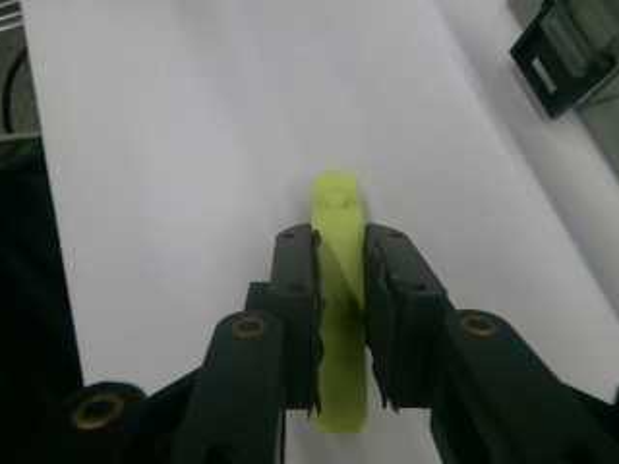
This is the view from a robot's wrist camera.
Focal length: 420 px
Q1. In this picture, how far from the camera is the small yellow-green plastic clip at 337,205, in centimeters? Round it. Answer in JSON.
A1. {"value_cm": 10}

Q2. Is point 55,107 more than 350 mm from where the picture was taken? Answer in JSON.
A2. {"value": false}

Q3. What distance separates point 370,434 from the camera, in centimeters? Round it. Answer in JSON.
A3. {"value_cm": 10}

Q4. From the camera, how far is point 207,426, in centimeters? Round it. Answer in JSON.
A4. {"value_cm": 5}

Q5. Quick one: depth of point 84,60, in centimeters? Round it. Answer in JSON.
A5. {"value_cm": 15}

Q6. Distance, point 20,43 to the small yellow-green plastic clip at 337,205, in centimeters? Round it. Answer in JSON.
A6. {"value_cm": 111}

